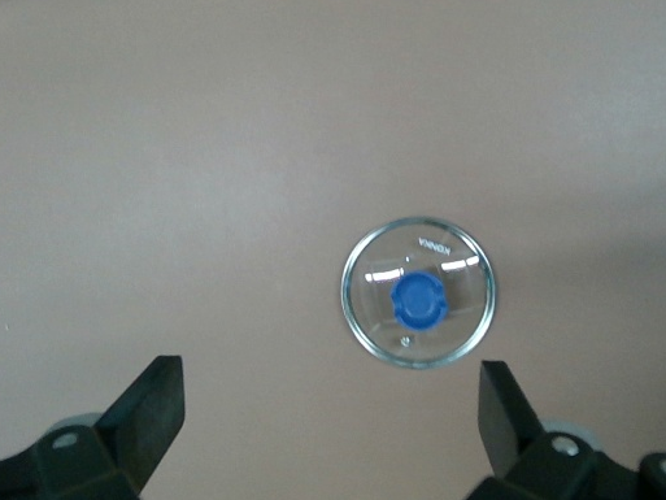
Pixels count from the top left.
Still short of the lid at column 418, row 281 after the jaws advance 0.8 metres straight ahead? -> No
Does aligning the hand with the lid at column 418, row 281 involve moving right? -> Yes
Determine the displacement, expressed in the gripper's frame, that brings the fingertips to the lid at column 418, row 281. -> Right: 0.067 metres, down: 0.055 metres and forward: 0.357 metres
